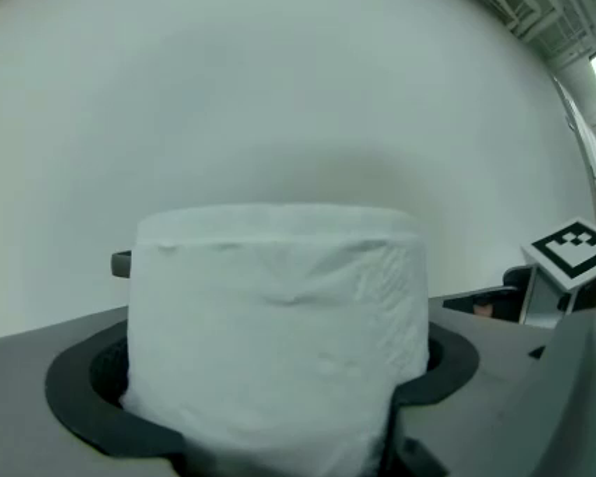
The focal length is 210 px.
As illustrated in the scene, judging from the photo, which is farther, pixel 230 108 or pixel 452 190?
pixel 452 190

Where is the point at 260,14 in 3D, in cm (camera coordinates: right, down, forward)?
(-6.8, -49.7, 30.8)

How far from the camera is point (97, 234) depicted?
23.4 centimetres

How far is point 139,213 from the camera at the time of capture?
248mm

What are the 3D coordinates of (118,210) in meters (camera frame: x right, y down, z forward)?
(-0.259, -0.031, 0.241)

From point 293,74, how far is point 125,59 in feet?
1.13

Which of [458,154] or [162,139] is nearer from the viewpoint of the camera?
[162,139]

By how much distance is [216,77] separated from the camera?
0.28 metres

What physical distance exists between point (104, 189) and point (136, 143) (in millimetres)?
88

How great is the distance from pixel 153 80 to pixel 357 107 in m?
0.38

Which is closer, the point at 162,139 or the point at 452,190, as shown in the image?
the point at 162,139

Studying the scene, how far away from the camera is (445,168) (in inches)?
14.46

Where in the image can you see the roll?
(277, 314)

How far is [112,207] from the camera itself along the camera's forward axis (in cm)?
23.9

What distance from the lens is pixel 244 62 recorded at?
0.959ft

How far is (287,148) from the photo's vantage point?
0.957 feet

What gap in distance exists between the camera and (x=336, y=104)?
323mm

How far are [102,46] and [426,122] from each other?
0.73m
